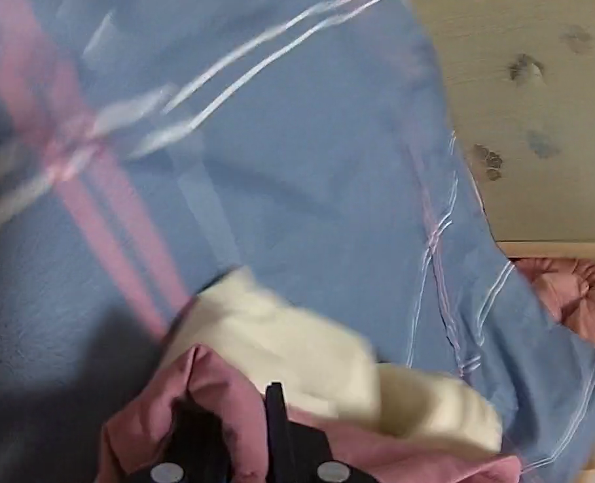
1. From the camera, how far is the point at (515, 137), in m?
About 0.751 m.
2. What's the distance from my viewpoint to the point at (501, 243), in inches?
About 38.3 in.
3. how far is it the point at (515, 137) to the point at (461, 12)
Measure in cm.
About 28.7 cm.
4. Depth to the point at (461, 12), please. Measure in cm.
About 60.7 cm.
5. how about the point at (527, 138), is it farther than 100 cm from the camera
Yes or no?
No.
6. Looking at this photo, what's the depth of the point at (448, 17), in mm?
About 625 mm.
